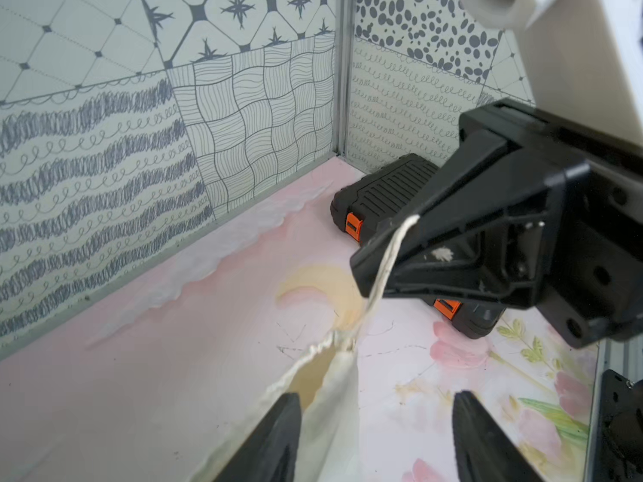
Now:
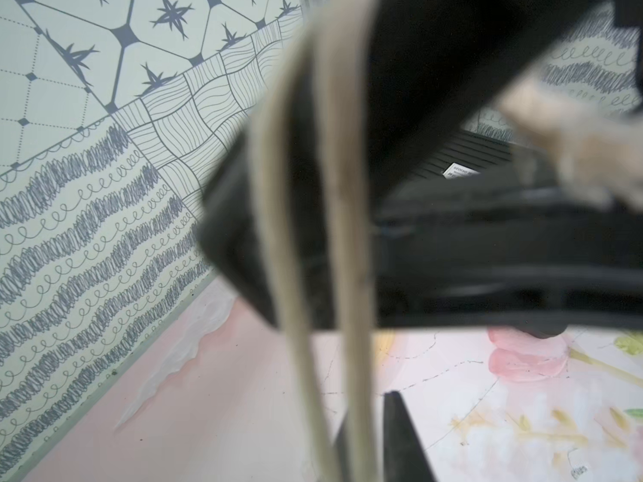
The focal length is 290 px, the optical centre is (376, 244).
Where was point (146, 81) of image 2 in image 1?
[202, 52]
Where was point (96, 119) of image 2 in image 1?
[154, 70]
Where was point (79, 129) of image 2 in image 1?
[138, 74]
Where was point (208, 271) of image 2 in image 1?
[197, 228]
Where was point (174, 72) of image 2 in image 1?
[225, 52]
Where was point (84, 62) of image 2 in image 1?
[161, 23]
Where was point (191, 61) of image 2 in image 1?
[241, 47]
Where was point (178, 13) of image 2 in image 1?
[242, 8]
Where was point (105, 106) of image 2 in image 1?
[164, 62]
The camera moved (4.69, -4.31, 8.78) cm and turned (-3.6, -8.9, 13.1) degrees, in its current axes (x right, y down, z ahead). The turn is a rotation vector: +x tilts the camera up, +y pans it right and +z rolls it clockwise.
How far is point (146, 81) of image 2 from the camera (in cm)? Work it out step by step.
In image 1: (202, 52)
Lens distortion: small, but non-square pixels can throw off triangulation
Depth ≈ 38.1 cm
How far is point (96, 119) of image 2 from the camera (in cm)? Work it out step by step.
In image 1: (154, 70)
Lens distortion: small, but non-square pixels can throw off triangulation
Depth ≈ 35.0 cm
